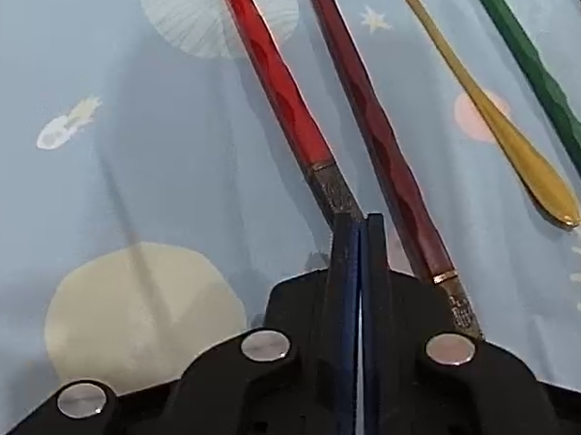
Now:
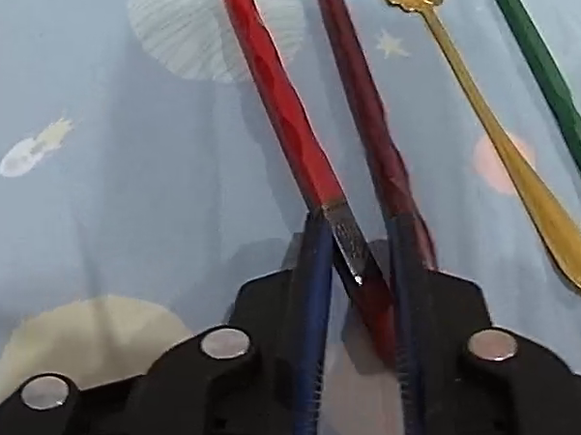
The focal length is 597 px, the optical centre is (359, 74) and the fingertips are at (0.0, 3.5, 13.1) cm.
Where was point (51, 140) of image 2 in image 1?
[83, 115]
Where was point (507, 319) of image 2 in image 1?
[495, 256]
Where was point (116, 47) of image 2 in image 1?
[132, 34]
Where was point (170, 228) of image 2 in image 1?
[193, 187]
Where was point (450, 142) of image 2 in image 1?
[432, 100]
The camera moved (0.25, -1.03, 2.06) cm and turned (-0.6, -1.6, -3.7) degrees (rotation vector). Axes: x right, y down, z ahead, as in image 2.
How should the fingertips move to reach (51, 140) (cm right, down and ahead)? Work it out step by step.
Match in image 1: (83, 115)
Lens distortion: too large to triangulate
Depth by eye ≈ 12.3 cm
Right of the camera ≈ -7.0 cm
Down from the camera ≈ 1.5 cm
Offset = (right, down, depth) - fingertips = (-7.0, 1.5, 12.3) - (0.0, 3.5, 13.1) = (-7.0, -2.0, -0.8) cm
Is that point where the fingertips would close? no
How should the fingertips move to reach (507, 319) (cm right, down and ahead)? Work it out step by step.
Match in image 1: (495, 256)
Lens distortion: too large to triangulate
Depth by eye ≈ 13.0 cm
Right of the camera ≈ 3.5 cm
Down from the camera ≈ 5.8 cm
Offset = (right, down, depth) - fingertips = (3.5, 5.8, 13.0) - (0.0, 3.5, 13.1) = (3.5, 2.3, -0.1) cm
Is that point where the fingertips would close? no
